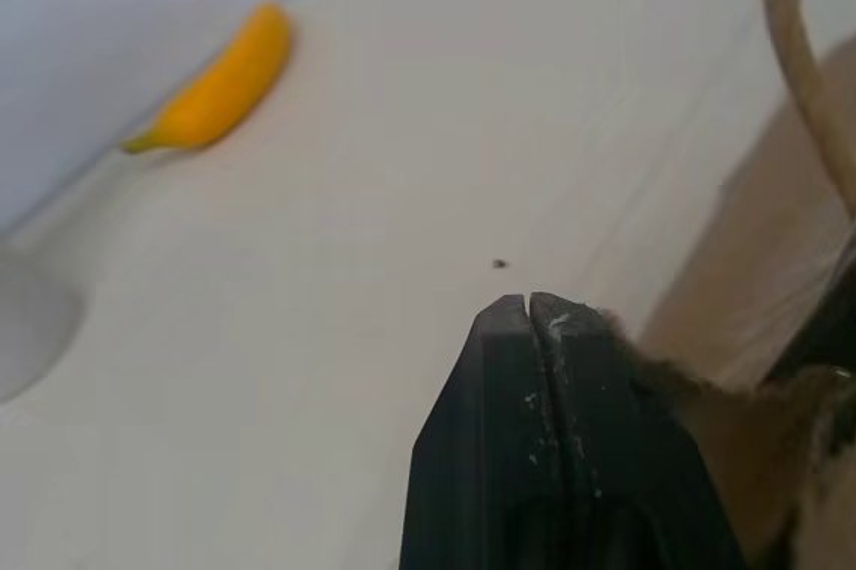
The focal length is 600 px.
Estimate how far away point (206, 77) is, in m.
0.410
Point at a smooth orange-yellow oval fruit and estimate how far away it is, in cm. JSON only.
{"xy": [208, 107], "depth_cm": 40.4}
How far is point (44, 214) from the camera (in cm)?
44.9
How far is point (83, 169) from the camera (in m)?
0.461
